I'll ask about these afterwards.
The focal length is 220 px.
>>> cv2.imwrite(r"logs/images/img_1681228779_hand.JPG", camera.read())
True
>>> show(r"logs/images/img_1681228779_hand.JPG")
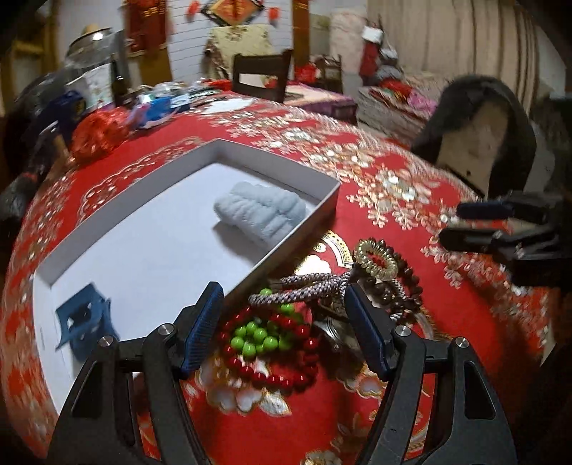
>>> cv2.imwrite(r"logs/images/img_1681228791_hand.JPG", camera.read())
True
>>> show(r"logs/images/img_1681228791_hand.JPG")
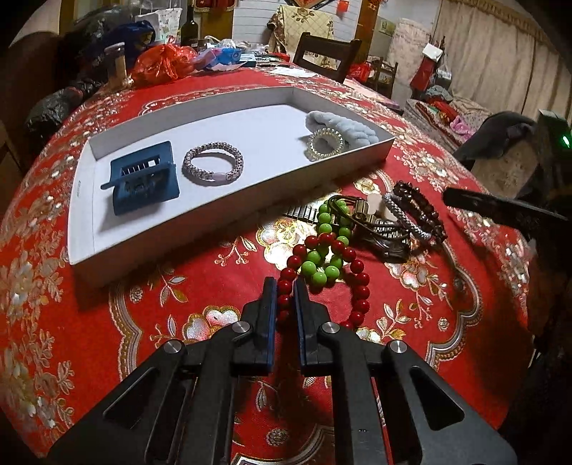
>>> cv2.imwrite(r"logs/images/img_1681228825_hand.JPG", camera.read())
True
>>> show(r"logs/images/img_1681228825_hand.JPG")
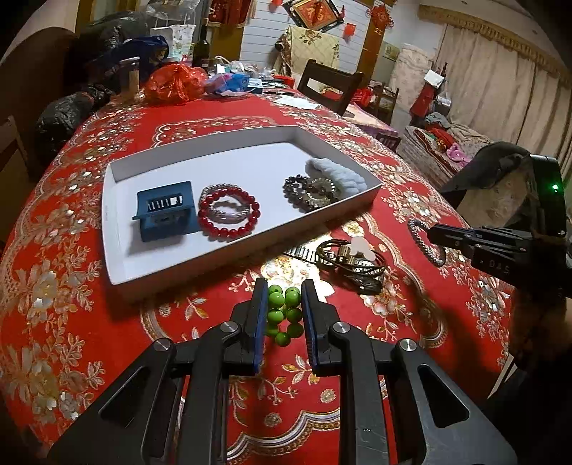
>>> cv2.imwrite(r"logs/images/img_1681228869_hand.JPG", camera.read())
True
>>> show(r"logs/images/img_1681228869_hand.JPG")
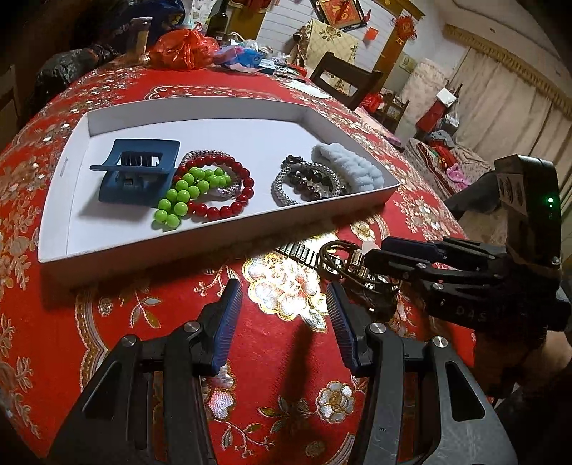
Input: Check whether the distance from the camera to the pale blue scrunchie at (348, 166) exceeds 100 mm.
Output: Yes.
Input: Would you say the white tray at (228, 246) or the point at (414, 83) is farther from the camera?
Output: The point at (414, 83).
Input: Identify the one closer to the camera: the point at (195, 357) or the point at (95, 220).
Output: The point at (195, 357).
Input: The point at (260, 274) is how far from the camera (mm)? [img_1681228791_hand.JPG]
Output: About 138 mm.
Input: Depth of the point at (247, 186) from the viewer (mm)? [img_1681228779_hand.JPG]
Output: About 203 mm.
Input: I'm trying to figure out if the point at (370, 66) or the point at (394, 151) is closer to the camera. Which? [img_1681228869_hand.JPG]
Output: The point at (394, 151).
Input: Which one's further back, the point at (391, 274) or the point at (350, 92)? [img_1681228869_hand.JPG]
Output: The point at (350, 92).
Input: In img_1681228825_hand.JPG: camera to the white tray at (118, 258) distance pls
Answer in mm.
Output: About 165 mm.
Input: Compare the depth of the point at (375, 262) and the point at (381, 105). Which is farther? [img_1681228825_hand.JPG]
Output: The point at (381, 105).
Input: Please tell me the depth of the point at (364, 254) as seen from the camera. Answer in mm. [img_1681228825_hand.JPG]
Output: About 225 mm.
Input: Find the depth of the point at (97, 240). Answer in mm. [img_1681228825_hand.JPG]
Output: About 182 mm.
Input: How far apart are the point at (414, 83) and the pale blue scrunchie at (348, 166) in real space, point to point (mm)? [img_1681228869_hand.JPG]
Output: About 3796 mm.
